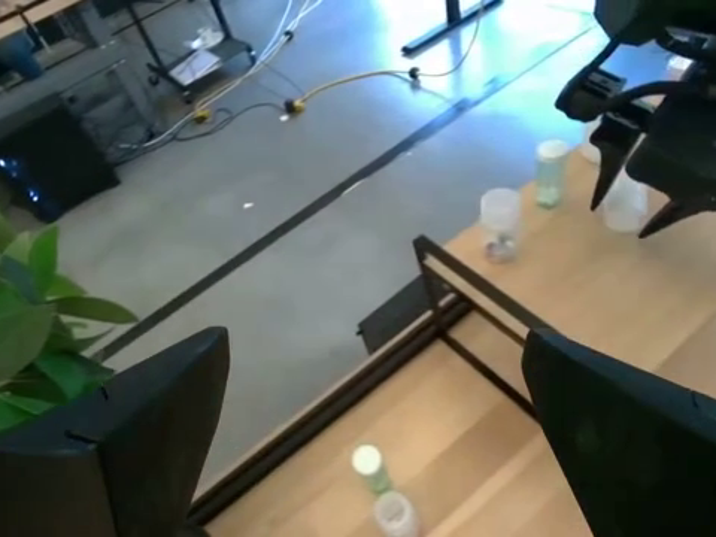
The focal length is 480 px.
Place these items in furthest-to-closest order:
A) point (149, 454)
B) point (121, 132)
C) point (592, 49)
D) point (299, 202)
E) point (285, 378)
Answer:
point (121, 132) > point (592, 49) > point (299, 202) > point (285, 378) > point (149, 454)

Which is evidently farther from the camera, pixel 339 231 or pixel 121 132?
pixel 121 132

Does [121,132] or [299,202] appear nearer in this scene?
[299,202]

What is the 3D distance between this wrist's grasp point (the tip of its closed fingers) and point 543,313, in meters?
0.320

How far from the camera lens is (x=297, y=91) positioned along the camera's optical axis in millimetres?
2831

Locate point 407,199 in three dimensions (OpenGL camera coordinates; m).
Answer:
(0.205, 0.289, -2.029)

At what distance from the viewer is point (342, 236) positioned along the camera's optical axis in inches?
77.16

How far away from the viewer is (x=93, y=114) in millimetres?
2648

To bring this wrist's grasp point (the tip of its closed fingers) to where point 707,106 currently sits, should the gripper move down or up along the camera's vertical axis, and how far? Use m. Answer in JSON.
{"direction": "up", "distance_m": 0.124}

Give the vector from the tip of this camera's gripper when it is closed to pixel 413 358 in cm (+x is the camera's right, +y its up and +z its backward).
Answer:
(5.9, -8.4, -44.7)

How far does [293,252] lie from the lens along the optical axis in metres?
1.959

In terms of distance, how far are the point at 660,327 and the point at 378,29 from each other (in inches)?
126.08

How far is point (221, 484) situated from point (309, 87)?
268.5 centimetres

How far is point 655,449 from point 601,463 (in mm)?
14

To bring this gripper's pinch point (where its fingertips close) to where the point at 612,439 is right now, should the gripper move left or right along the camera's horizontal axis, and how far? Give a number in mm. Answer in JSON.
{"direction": "right", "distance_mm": 36}

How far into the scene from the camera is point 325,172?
2.270m

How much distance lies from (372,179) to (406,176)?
6.01 inches

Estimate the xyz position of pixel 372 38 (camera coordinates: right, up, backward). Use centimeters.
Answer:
(8.7, 146.9, -308.3)

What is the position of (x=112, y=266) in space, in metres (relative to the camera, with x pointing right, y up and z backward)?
(-1.124, 0.010, -2.144)

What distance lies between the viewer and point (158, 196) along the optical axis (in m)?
2.439

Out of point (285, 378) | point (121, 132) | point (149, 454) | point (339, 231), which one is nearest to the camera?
point (149, 454)

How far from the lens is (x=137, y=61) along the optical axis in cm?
318.1

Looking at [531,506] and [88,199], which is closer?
[531,506]

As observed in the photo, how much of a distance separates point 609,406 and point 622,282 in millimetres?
364

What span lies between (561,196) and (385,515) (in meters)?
0.330

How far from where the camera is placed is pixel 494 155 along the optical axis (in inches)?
82.53

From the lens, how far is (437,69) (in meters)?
2.669
